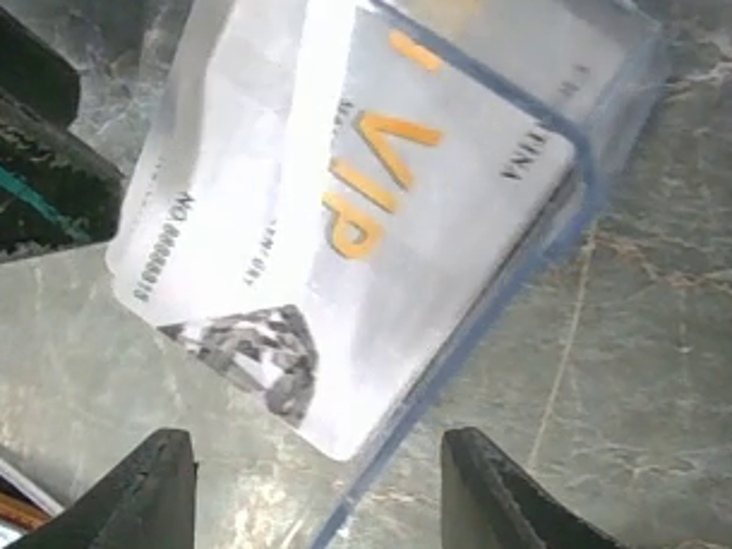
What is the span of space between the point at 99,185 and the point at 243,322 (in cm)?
4.0

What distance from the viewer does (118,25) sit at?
18.9 centimetres

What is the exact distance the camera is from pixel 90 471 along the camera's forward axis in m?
0.24

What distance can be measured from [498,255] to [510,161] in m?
0.02

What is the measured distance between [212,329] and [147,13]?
58 millimetres

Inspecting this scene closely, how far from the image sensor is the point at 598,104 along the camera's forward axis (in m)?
0.16

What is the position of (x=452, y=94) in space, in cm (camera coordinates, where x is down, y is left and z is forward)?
(-2.7, -1.3, 15.8)

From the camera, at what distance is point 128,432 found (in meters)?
0.23

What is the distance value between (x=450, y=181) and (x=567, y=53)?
25 mm

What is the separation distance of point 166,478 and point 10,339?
127mm

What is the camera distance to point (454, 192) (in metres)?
0.16

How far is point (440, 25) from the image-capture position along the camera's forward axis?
15.8 cm

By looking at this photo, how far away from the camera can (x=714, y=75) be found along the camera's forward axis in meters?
0.15

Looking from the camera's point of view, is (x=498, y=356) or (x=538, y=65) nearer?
(x=538, y=65)

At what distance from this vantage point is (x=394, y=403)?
18.3 cm

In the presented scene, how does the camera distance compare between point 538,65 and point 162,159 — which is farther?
point 162,159

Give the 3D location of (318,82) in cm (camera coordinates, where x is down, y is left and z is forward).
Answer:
(-3.1, 0.8, 16.8)

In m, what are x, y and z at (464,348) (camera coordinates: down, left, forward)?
(0.013, -0.017, 0.182)

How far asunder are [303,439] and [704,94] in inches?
4.02

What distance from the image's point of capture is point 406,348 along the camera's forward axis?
0.17m
